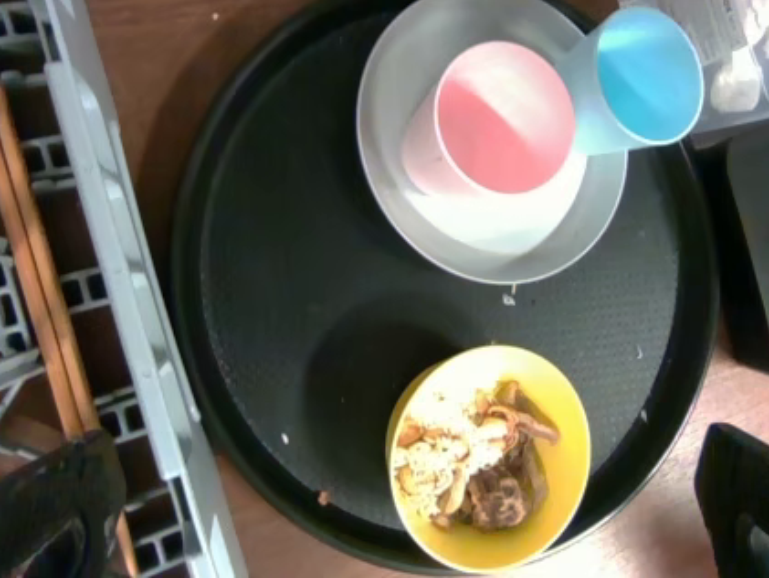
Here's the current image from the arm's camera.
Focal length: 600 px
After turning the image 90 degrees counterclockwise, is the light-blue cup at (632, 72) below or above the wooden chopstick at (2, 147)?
above
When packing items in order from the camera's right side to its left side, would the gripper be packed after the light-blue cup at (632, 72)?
yes
